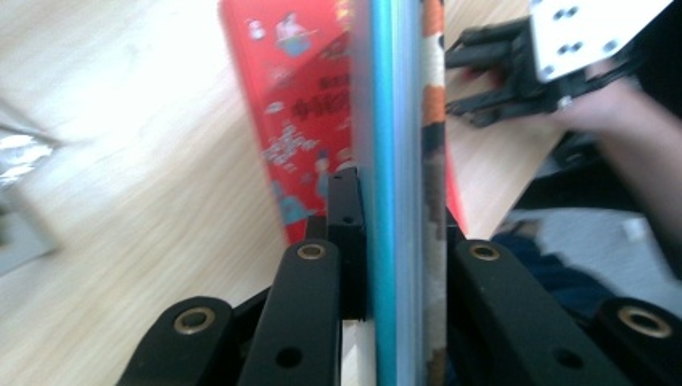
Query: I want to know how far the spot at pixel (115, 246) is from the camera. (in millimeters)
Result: 245mm from the camera.
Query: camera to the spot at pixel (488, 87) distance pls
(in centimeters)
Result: Approximately 35.6cm.
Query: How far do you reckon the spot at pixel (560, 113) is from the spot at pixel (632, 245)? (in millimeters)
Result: Straight line: 1567mm.
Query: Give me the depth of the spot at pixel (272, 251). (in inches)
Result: About 11.4in.
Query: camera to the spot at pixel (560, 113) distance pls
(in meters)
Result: It's roughly 0.301m from the lens.
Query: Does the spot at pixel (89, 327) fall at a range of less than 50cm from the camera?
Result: yes
